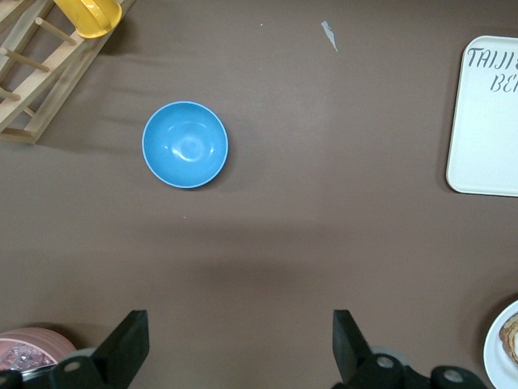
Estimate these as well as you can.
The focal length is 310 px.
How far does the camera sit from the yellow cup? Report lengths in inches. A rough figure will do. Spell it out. seventeen inches
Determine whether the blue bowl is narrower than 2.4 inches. no
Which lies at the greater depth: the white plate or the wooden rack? the white plate
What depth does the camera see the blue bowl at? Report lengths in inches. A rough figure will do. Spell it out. twenty-one inches
